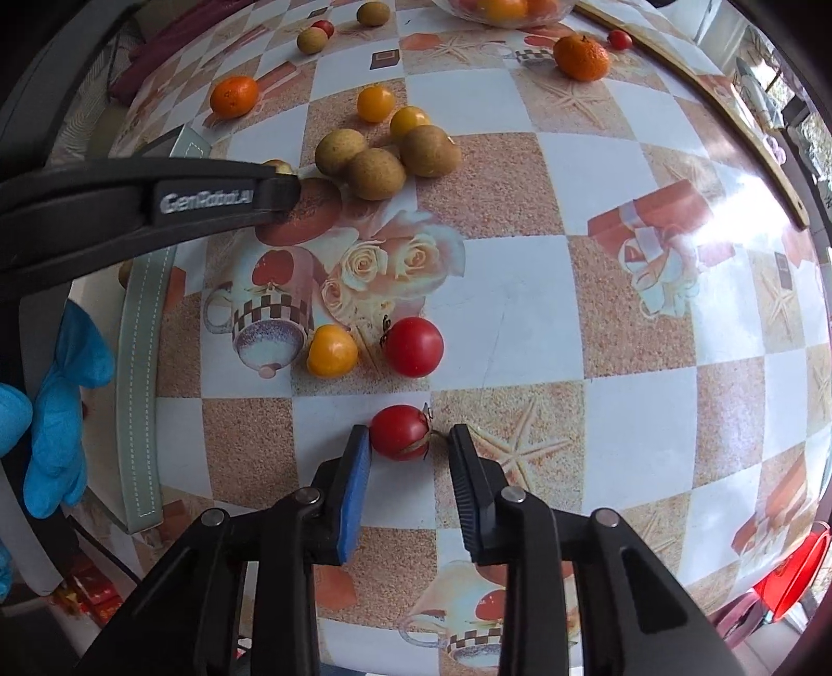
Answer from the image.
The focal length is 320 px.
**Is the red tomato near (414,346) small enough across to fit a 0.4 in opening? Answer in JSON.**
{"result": false}

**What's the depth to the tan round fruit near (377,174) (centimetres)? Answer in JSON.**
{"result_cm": 12.2}

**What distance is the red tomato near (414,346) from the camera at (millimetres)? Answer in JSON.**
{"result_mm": 116}

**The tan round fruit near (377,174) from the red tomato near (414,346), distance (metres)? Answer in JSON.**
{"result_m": 0.076}

